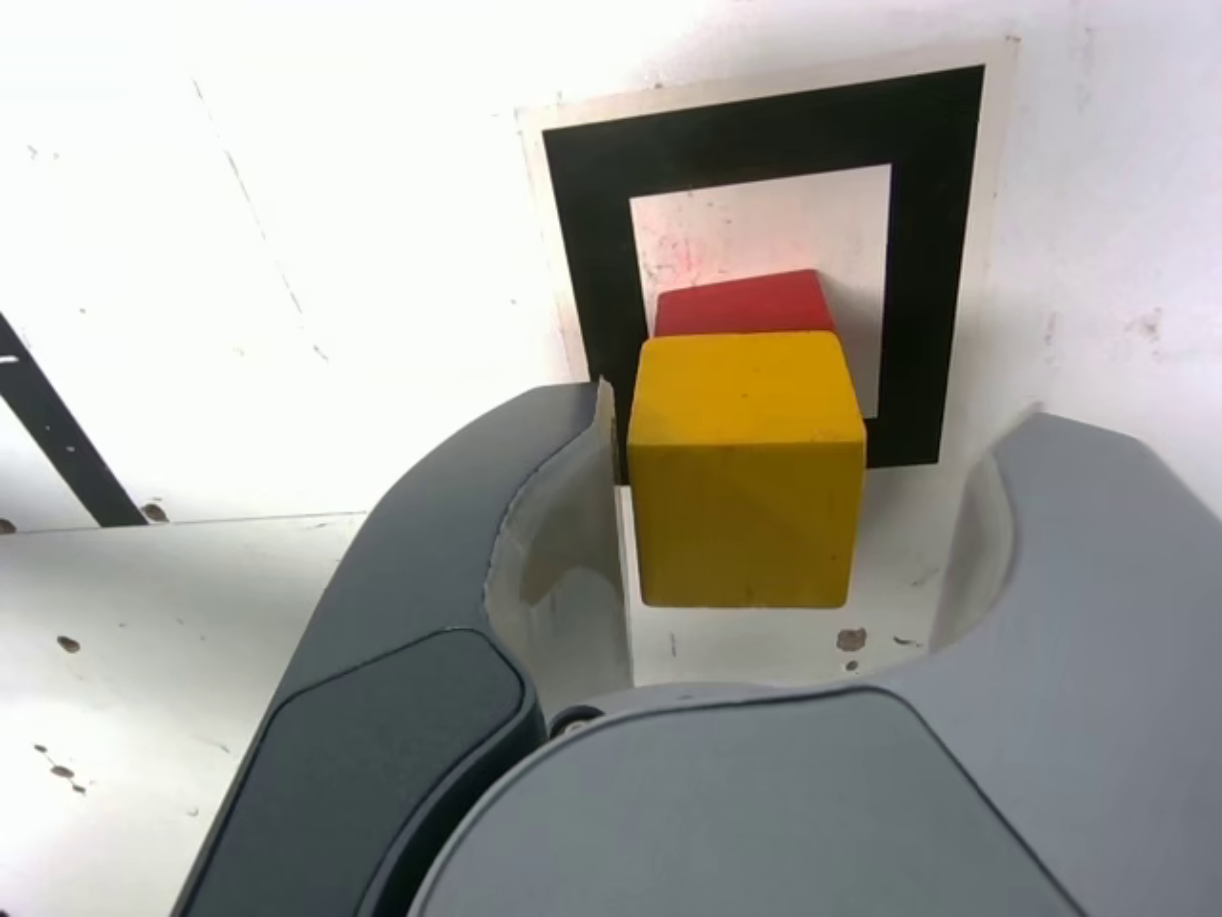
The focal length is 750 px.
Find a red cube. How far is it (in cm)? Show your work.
Pixel: (743, 304)
Opposite edges: (656, 306), (826, 300)
Size in the image = √((826 − 656)² + (306 − 300)²) = 170 px
Real size ≈ 4.1 cm
Depth = focal length × real size ÷ size in the image = 750 × 4.1 ÷ 170 = 18.1 cm
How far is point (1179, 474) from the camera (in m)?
0.214
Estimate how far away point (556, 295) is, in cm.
19.9
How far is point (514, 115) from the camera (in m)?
0.173
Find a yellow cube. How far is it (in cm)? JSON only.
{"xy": [743, 470], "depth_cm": 12.3}
